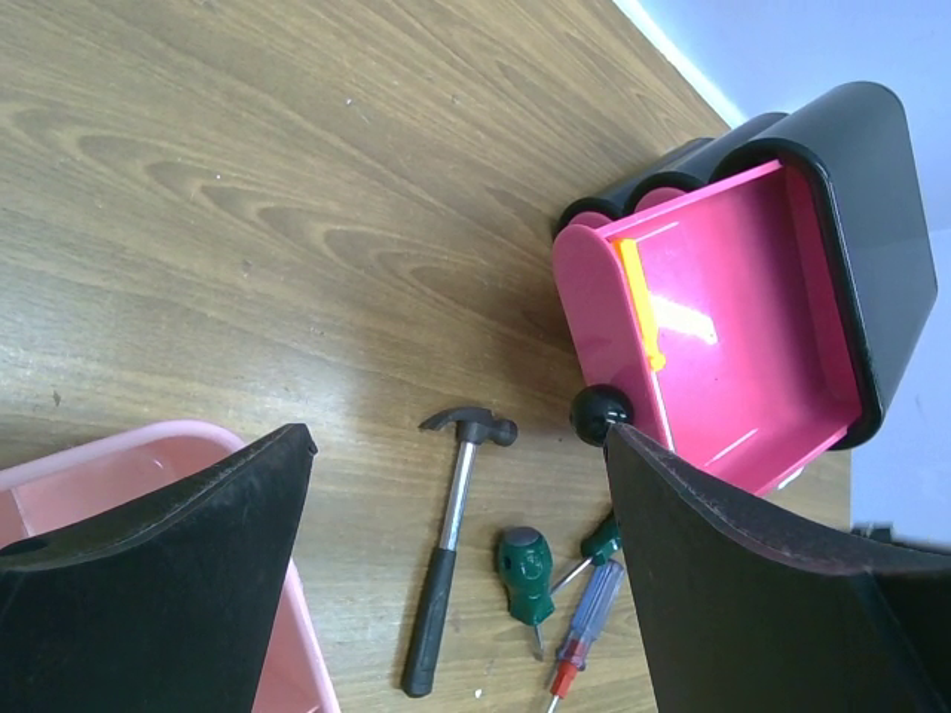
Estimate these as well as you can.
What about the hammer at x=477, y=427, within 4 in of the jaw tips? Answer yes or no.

No

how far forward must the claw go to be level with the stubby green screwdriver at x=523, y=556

That'd be 2.2 in.

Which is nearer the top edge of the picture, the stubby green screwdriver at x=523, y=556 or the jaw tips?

The jaw tips are nearer the top of the picture than the stubby green screwdriver at x=523, y=556.

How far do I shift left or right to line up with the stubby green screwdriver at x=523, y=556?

Probably 1.3 in to the right.

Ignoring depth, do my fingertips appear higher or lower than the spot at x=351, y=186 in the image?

In the image, the fingertips appear lower than the spot at x=351, y=186.

